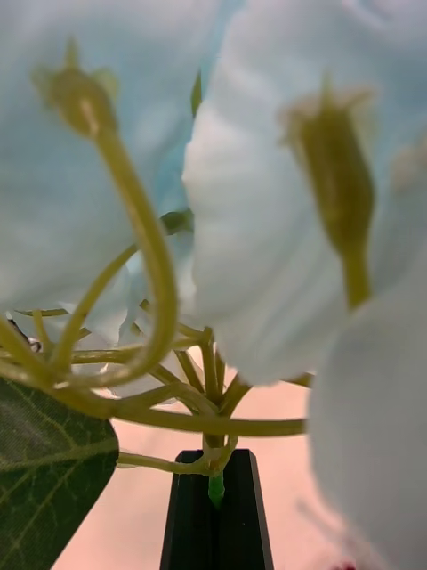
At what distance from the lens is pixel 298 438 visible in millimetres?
359

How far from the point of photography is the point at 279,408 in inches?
15.39

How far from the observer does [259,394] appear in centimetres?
41.7

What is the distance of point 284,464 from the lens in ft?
1.167

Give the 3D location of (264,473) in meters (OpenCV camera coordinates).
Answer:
(0.058, 0.195, 0.362)

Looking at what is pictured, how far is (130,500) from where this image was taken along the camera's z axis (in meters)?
0.442

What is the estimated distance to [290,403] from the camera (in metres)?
0.386

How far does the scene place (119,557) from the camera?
1.340 feet

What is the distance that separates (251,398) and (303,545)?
15.1 cm

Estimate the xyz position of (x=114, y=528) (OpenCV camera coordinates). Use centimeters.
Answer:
(-11.9, 30.4, 43.4)

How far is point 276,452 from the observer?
0.367 m

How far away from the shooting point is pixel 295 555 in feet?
1.012

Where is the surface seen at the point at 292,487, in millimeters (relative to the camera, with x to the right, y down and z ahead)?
(82, 197, 340)

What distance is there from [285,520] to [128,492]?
0.720 ft
